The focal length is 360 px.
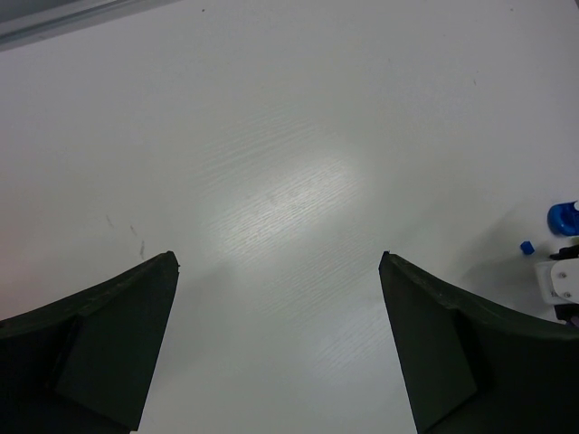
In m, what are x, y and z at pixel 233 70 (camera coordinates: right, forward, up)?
(-0.063, 0.376, 0.157)

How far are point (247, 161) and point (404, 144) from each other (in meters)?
0.20

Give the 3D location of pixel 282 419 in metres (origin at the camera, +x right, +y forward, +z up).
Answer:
(-0.010, 0.354, -0.204)

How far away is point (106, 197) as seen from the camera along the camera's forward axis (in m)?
0.33

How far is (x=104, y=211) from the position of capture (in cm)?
32.3

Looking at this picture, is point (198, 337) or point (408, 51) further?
point (408, 51)

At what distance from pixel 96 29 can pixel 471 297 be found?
395mm

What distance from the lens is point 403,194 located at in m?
0.43

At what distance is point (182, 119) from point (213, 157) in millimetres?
48

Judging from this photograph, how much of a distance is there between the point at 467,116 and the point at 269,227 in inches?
12.38

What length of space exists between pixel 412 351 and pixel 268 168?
289 millimetres

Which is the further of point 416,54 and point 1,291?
point 416,54

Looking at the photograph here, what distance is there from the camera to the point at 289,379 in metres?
0.36

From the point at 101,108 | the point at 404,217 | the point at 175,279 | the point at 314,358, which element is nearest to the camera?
the point at 175,279

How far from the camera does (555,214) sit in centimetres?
49.7

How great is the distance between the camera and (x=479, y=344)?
7.1 cm

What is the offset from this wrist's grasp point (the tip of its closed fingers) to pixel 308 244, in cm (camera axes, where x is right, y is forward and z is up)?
(2.3, 23.3, -1.1)

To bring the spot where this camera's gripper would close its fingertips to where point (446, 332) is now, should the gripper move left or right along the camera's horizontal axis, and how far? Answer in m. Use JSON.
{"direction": "right", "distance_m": 0.044}

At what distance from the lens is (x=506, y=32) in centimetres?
51.3

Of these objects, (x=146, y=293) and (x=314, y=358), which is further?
(x=314, y=358)

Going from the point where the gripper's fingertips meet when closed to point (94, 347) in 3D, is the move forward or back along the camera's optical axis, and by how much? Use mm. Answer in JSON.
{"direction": "back", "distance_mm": 60}

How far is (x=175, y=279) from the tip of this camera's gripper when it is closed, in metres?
0.04

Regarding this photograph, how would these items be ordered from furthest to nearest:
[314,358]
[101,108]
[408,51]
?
1. [408,51]
2. [314,358]
3. [101,108]

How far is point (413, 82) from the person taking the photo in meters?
0.45

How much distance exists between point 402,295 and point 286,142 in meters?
0.29

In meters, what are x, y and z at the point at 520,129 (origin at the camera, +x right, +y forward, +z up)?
(0.326, 0.502, 0.125)

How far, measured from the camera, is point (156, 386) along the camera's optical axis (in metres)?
0.32
